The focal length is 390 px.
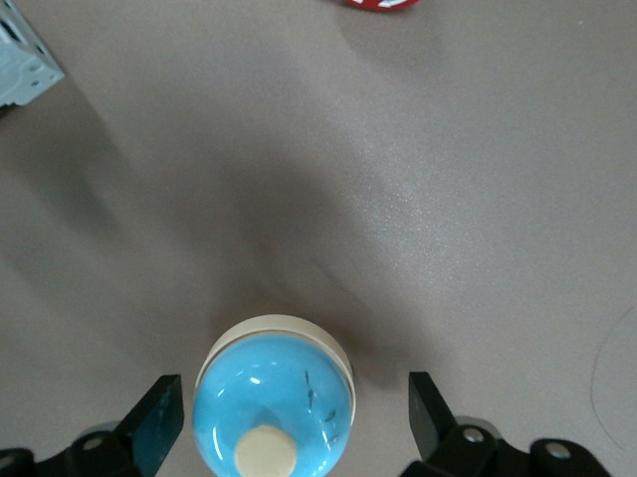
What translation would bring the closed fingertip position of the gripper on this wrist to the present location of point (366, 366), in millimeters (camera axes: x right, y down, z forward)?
(30, -7, -4)

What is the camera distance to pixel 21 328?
0.154m

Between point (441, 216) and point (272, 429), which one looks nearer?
point (272, 429)

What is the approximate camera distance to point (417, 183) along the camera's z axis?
0.487 ft

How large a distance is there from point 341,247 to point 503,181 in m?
0.068

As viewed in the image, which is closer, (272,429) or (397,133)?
(272,429)

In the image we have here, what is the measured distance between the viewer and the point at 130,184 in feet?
0.479

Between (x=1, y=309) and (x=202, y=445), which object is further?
(x=1, y=309)

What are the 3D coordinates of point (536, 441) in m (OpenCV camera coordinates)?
(0.057, 0.053, 0.100)

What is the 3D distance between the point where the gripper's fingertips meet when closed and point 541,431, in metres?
0.110

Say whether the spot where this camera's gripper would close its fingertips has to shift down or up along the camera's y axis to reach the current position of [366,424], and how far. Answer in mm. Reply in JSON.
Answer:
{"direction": "down", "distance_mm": 19}

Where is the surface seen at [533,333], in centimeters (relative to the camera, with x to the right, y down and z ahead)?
(8.9, 3.9, 15.9)

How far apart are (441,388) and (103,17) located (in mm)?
194

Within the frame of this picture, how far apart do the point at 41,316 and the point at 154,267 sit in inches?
2.00

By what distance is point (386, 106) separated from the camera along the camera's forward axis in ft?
0.472

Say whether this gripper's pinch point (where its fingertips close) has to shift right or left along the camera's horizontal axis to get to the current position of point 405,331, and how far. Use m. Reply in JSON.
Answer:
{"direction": "right", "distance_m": 0.046}

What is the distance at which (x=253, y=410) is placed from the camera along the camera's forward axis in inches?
4.81

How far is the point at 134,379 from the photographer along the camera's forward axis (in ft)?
0.519

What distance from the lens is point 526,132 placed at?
5.75 inches

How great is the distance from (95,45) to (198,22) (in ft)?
0.126

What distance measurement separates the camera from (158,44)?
139mm

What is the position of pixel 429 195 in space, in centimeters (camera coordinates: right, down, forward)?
(4.2, -1.7, 14.9)

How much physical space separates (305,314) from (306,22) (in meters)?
0.111

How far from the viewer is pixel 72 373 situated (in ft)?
0.515

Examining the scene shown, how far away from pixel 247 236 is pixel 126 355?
71mm
